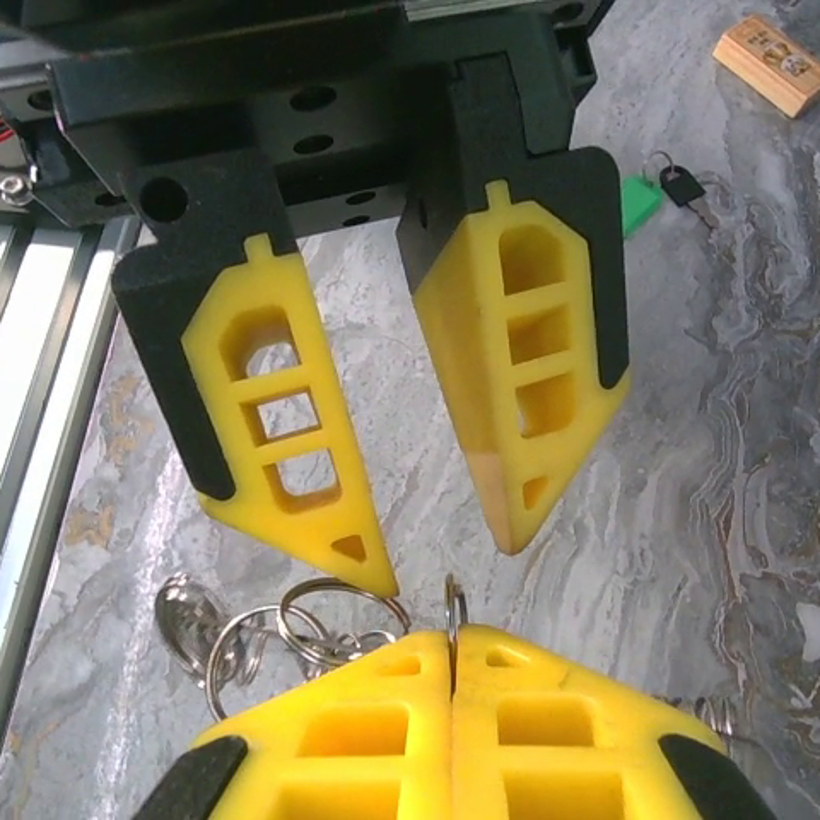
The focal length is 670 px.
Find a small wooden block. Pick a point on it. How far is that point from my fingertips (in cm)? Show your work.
Where the fingertips would meet: at (452, 663), depth ~ 9.3 cm
Small wooden block: at (755, 50), depth ~ 36.1 cm
Ahead = object depth - fingertip depth = 36.1 - 9.3 = 26.8 cm
Right of the fingertips ~ 16.9 cm
Down from the fingertips ~ -23.3 cm
Total distance = sqrt(ahead**2 + right**2 + down**2) = sqrt(26.8**2 + 16.9**2 + (-23.3)**2) = 39.3 cm
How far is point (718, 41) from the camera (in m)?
0.38
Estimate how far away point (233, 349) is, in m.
0.10
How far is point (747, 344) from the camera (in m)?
0.30
